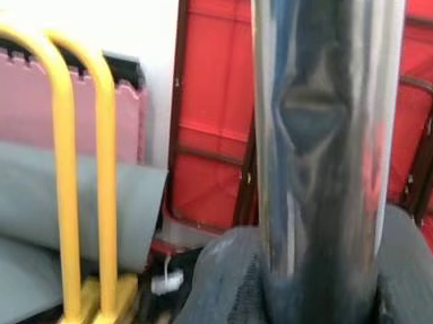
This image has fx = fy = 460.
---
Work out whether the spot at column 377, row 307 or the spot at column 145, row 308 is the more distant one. My answer is the spot at column 145, row 308.
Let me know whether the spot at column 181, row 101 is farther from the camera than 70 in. no
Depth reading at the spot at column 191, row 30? The depth is 43.0 in.
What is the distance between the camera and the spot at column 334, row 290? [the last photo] Roughly 2.5 in from the viewpoint.
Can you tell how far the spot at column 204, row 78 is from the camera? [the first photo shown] 44.4 in.
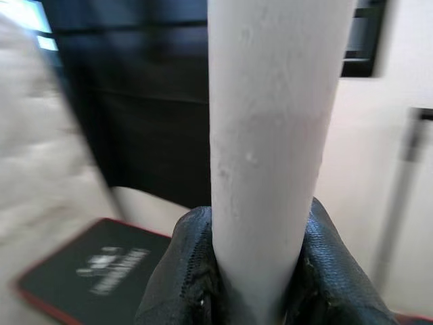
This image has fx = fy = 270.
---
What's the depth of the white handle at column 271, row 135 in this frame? 2.6 in from the camera.
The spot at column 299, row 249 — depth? Roughly 2.6 in.
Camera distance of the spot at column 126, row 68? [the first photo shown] Approximately 48.3 in.
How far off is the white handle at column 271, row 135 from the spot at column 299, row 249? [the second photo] Roughly 1.1 in in a straight line.
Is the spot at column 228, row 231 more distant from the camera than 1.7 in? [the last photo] yes
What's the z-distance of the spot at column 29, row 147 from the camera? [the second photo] Approximately 31.6 in.
